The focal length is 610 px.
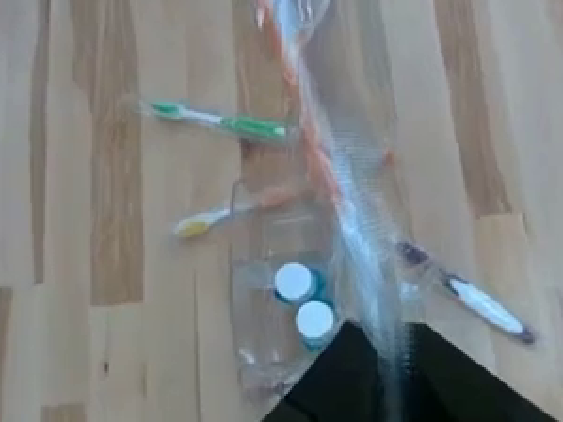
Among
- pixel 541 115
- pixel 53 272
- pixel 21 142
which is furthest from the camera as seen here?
pixel 21 142

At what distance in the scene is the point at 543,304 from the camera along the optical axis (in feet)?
1.394

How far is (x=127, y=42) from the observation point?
0.579m

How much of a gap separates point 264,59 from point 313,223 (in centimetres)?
15.7

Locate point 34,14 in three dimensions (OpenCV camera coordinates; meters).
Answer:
(-0.235, -0.188, 0.615)

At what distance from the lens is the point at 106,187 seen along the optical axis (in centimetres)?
53.8

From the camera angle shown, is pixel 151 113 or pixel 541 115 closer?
pixel 541 115

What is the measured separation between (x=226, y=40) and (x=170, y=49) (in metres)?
0.053

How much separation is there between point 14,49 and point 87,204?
18.5 cm

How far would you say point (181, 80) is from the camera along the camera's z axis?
0.554 metres

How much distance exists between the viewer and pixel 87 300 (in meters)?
0.509

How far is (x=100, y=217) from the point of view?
53.0cm

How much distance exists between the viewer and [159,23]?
577mm

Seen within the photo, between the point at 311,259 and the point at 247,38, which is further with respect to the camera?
the point at 247,38

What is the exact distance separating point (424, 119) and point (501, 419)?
0.443 metres

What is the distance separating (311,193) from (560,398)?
0.239 metres

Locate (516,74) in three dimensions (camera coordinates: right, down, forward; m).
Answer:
(0.190, -0.109, 0.482)

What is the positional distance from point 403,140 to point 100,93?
0.908 feet

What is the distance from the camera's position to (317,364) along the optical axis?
0.085m

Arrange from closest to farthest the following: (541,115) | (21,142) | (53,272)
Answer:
(541,115)
(53,272)
(21,142)

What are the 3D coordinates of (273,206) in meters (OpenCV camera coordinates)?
(-0.005, -0.003, 0.497)

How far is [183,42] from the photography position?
0.565 meters

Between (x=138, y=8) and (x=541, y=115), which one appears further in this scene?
(x=138, y=8)
